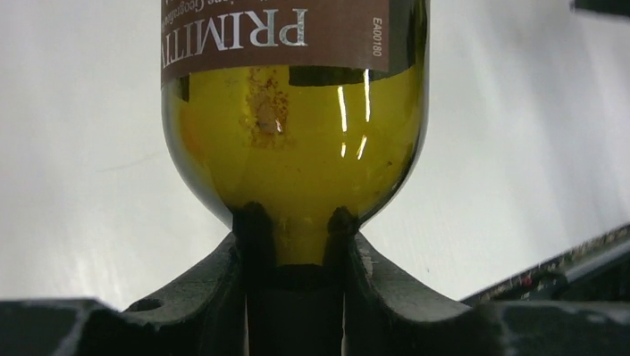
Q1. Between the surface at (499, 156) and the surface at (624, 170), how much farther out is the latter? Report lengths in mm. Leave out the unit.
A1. 60

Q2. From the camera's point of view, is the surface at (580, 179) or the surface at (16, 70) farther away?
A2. surface at (580, 179)

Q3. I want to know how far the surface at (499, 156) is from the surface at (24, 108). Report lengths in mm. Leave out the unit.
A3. 398

